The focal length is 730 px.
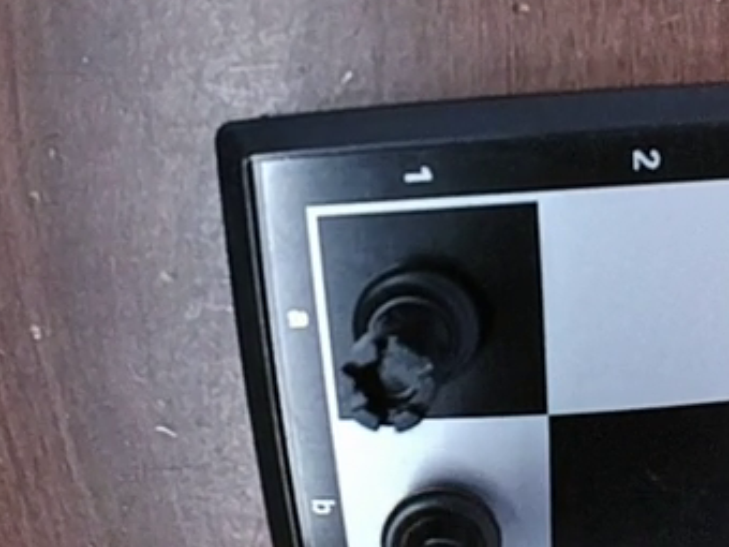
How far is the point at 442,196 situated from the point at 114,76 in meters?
0.066

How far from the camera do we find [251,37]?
0.116 metres

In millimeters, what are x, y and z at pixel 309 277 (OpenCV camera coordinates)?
(-8, 1, 106)

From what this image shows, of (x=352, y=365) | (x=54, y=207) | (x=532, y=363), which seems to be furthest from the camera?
(x=54, y=207)

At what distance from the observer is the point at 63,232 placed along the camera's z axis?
0.133 m

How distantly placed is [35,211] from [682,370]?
0.119 meters

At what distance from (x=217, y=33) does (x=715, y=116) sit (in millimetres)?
81

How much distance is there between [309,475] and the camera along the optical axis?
4.46 inches

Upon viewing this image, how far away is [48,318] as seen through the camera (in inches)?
5.42

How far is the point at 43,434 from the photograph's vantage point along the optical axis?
14.5 centimetres

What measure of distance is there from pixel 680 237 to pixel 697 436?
0.031 metres

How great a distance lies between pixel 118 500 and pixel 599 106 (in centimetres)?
12.1

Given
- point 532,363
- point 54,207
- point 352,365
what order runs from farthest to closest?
point 54,207 → point 532,363 → point 352,365

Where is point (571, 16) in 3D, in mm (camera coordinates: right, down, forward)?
(32, -40, 105)

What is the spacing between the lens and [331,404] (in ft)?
0.360

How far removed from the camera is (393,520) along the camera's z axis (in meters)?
0.106

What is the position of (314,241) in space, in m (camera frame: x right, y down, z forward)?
(-0.007, -0.005, 0.105)

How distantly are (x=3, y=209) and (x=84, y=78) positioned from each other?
1.30 inches

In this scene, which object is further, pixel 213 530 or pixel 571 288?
pixel 213 530

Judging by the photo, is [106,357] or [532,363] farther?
[106,357]

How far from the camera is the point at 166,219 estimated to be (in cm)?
12.7

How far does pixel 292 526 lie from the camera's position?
116mm
